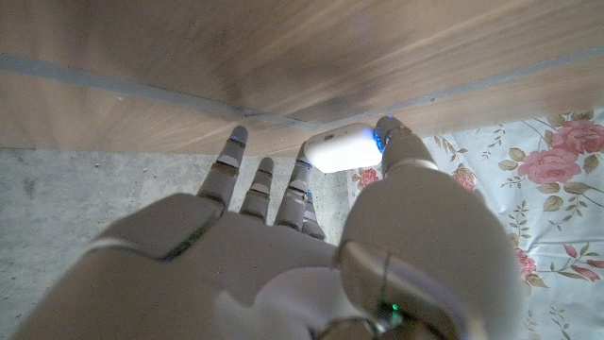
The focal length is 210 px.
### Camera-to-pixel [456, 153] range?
38.5 centimeters from the camera.

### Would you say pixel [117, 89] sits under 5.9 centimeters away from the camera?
no

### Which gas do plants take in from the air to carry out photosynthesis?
Plants take in carbon dioxide for photosynthesis.

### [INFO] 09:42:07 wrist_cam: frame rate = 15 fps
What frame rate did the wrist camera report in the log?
The wrist camera reported 15 fps.

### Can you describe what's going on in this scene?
A pale robotic hand with dark-jointed fingers is holding a small white rounded object between its thumb and a finger. Behind it are wood-grain panels with a grey strip, a mottled grey surface on the left, and a white cloth printed with pink roses on the right.

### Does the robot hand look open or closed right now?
It looks partly closed, with the thumb and a finger pinching something while the other fingers stay extended.

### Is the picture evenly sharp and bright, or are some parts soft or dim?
It's a bit soft and dim in places, with a bright glow near the middle.

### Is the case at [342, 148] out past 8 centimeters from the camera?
yes

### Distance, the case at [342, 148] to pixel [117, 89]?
Estimated: 12.8 centimeters.

